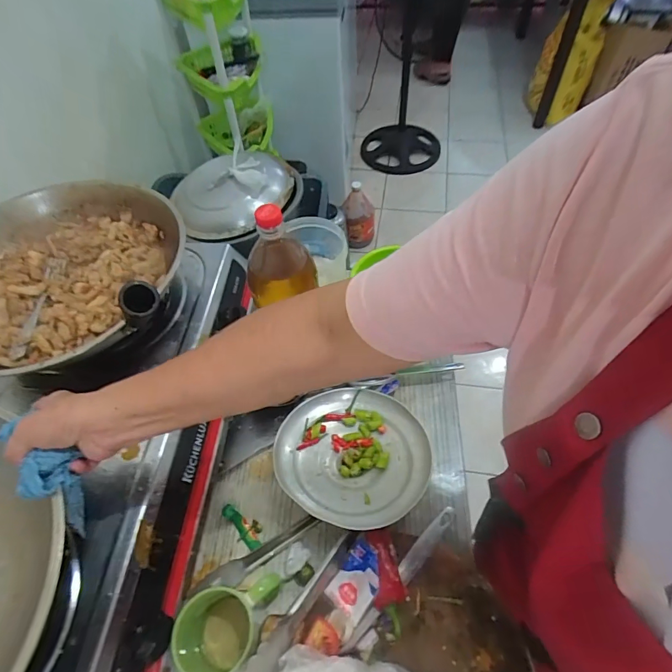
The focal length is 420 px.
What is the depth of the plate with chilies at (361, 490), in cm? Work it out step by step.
Opposite edges: (272, 460), (432, 460)
Real size ≈ 22.2 cm
Size in the image = 432 - 272 = 160 px
Depth = focal length × real size / size in the image = 420 × 22.2 / 160 = 58.3 cm
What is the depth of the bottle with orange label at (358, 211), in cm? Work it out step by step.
Opposite edges: (353, 181), (365, 247)
Real size ≈ 27.5 cm
Size in the image = √((365 - 353)² + (247 - 181)²) = 67 px
Depth = focal length × real size / size in the image = 420 × 27.5 / 67 = 172.4 cm
